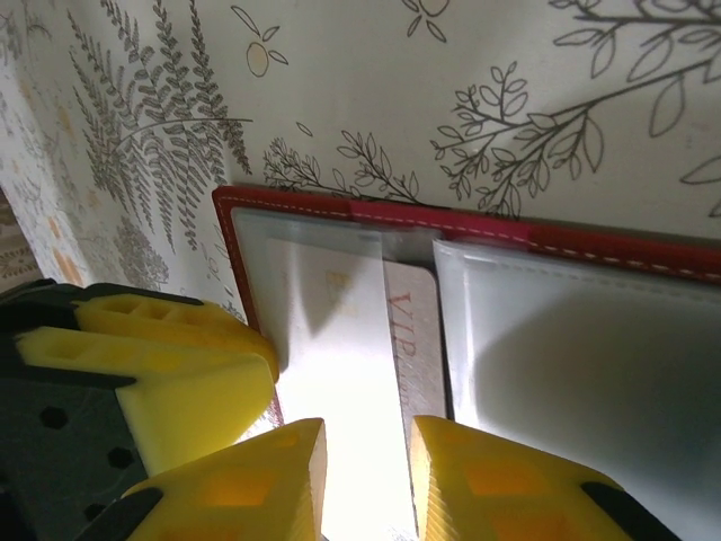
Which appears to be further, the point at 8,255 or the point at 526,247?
the point at 8,255

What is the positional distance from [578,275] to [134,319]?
4.90 inches

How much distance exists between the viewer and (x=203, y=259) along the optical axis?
0.177m

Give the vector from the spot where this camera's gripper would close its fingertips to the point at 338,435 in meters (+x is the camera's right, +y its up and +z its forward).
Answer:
(-0.009, -0.015, 0.041)

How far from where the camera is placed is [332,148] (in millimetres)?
101

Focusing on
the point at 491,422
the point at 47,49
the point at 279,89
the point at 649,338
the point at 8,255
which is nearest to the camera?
the point at 649,338

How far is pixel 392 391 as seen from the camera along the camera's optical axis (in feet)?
0.338

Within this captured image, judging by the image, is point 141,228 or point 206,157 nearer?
point 206,157

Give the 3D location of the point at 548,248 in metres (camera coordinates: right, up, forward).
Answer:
(0.030, 0.004, 0.071)

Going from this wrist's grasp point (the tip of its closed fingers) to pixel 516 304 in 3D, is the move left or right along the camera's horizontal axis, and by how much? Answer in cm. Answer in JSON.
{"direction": "right", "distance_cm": 2.4}

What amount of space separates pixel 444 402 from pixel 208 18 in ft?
0.367

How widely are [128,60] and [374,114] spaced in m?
0.114

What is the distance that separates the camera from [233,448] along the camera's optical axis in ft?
0.248

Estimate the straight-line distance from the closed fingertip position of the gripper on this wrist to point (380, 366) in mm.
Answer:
16

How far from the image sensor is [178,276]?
0.204 meters

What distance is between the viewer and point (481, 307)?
0.076 m

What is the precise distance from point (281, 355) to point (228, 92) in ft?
0.265

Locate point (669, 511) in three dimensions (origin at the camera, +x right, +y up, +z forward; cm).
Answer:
(4.8, -3.8, 6.9)

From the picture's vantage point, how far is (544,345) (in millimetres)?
71

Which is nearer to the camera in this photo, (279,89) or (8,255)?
(279,89)

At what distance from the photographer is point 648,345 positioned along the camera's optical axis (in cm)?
6.2

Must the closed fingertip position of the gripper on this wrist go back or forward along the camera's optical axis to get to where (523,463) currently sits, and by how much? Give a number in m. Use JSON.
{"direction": "back", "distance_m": 0.024}

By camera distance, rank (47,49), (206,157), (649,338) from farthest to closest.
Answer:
(47,49), (206,157), (649,338)

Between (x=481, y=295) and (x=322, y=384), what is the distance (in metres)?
0.066

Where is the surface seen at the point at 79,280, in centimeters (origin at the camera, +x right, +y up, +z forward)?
(-24.4, -0.9, 37.4)

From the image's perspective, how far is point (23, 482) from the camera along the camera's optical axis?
10.3cm

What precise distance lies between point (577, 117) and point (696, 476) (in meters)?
0.056
